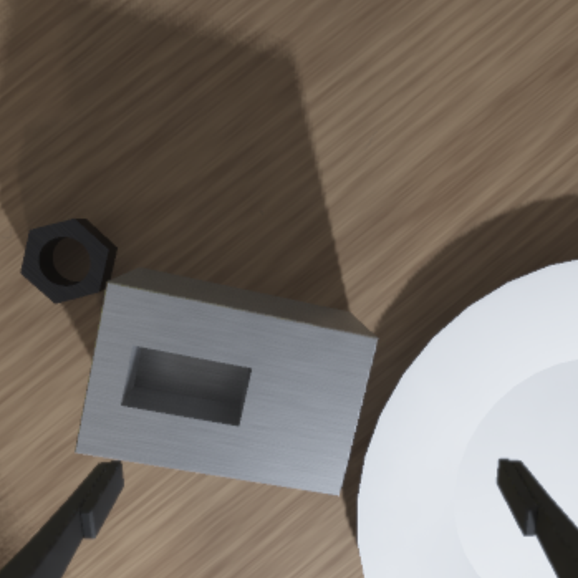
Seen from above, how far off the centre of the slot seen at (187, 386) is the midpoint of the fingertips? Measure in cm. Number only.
3.6
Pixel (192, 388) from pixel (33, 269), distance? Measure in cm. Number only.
8.3
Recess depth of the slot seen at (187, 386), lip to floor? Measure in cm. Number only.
2.4
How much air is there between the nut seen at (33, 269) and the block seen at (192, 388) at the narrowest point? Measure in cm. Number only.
1.1
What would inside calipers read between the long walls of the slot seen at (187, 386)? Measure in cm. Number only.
2.3
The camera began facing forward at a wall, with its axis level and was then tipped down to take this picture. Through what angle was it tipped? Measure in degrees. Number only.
82
